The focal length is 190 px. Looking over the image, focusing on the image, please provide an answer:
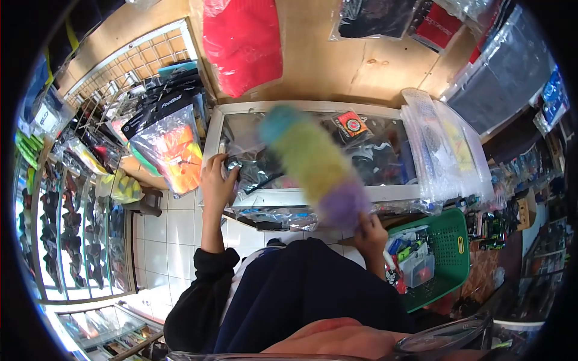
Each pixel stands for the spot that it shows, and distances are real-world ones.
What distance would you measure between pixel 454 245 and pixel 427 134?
2.582 feet

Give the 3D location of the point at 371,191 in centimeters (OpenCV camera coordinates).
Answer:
(18.0, 2.3, 41.7)

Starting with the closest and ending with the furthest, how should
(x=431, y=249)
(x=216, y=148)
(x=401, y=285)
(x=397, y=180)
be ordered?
(x=216, y=148), (x=397, y=180), (x=401, y=285), (x=431, y=249)

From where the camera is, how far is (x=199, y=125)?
1.376ft

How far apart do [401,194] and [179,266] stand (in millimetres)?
1665

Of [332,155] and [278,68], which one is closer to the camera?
[278,68]

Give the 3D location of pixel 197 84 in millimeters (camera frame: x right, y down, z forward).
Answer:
(-229, -227, 342)

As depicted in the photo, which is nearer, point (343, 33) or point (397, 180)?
point (343, 33)

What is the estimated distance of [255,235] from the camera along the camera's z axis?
138.8cm

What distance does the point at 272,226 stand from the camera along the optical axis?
1.05 meters

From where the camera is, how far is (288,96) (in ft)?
1.79

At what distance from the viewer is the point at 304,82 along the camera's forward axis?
1.651 feet

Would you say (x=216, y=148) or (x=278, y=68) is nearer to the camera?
(x=278, y=68)

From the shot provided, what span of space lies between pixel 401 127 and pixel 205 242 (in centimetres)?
68.4

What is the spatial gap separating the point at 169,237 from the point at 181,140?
138.7 cm

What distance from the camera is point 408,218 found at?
2.732 feet

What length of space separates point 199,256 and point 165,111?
0.33m

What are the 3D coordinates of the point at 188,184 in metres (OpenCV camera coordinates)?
(-0.307, 0.007, 0.466)

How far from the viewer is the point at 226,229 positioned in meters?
1.37

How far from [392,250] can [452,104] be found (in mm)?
855

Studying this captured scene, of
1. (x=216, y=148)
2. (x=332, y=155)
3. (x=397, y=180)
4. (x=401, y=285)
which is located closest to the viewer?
(x=332, y=155)

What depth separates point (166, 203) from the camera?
54.71 inches

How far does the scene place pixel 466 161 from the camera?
42.2cm
